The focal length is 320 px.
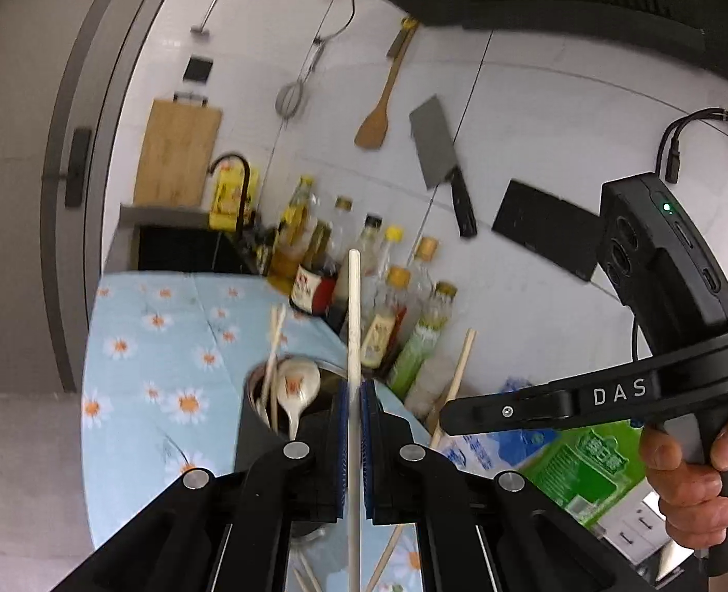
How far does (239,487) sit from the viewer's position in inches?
2.67

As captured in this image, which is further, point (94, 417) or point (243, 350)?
point (243, 350)

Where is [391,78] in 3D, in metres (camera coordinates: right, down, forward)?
(0.066, -0.498, 0.610)

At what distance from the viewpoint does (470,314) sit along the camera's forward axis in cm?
49.3

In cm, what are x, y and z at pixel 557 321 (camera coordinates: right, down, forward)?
(26.7, 3.2, 38.2)

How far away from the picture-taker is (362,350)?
512 mm

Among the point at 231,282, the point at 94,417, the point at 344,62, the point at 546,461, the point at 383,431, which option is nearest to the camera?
the point at 383,431

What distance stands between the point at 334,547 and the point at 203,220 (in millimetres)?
1080

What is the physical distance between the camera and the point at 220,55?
77.4 cm

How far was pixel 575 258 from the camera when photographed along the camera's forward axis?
0.36 m

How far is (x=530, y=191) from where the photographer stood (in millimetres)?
406

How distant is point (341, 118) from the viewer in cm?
76.3

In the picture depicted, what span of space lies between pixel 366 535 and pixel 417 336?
0.31m

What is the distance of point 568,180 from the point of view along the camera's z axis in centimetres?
36.2

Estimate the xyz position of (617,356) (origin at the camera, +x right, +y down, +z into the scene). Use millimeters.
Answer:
(327, 73, 312)

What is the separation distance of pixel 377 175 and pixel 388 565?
67.9 cm

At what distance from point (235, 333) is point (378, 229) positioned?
32.4 cm

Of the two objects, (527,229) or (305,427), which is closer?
(305,427)

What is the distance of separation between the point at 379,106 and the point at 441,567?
76.8 centimetres

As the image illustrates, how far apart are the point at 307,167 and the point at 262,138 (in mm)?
318

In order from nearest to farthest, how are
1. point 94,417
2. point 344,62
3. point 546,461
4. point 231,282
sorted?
point 94,417 < point 546,461 < point 231,282 < point 344,62

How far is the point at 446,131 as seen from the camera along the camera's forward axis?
0.50m

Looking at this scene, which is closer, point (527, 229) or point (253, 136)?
point (527, 229)
